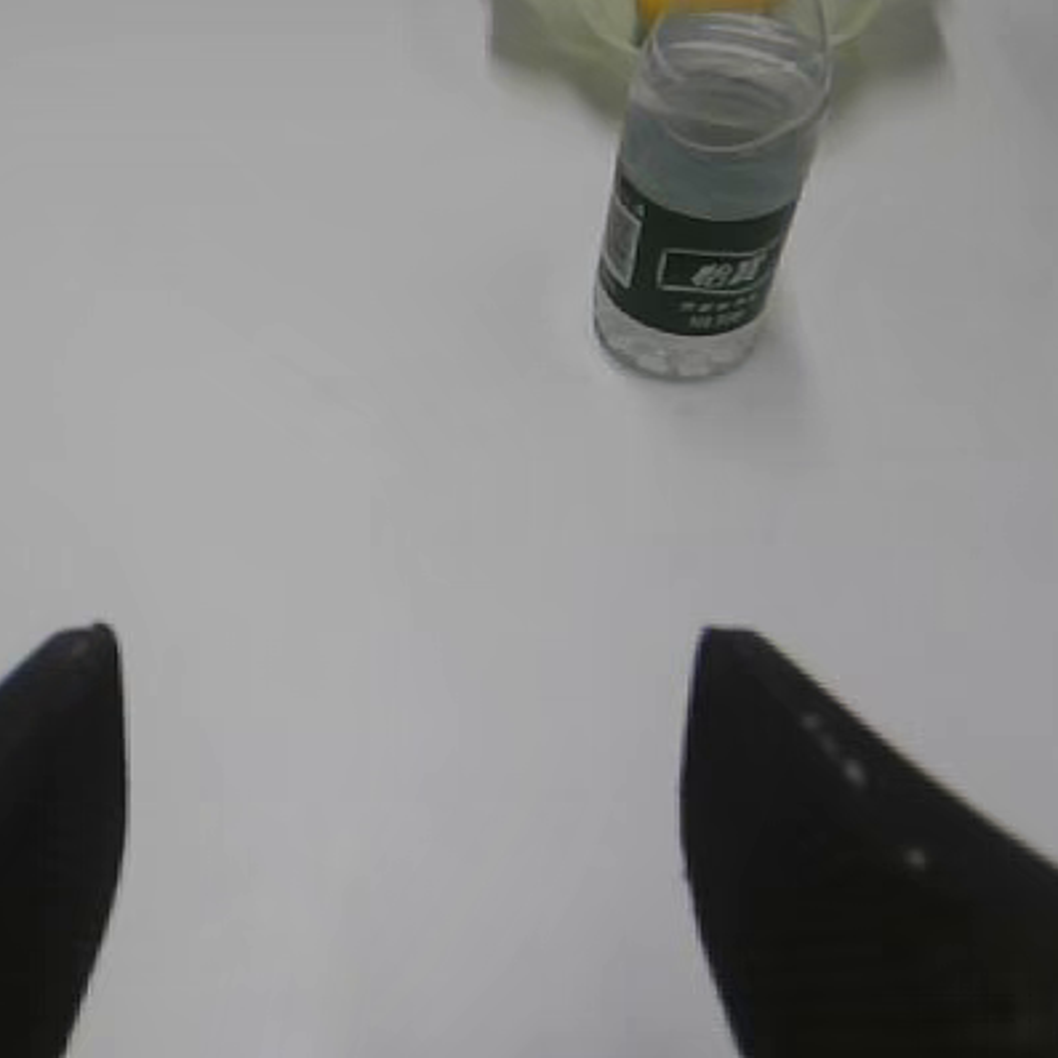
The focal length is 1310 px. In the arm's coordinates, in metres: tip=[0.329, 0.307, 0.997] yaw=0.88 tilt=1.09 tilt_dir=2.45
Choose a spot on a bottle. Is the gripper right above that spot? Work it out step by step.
Bottle: pixel (707, 179)
Where the gripper would land: below the image
Error right in the image ≈ 0.093 m
Error up in the image ≈ 0.243 m
Image right, in the arm's axes = (cos(yaw), sin(yaw)) = (cos(0.88), sin(0.88)) = (0.637, 0.771)
Image up, in the arm's axes = (-sin(yaw), cos(yaw)) = (-0.771, 0.637)
Move = error right × image right + error up × image up = 0.093 × (0.637, 0.771) + 0.243 × (-0.771, 0.637) = (-0.128, 0.226) m
Target = tip + move = (0.329, 0.307) + (-0.128, 0.226) = (0.201, 0.533) m
Length of the move = √((-0.128)² + 0.226²) = 0.260 m
Lined up (within 0.02 m)? 0.260 ≥ 0.02, so no
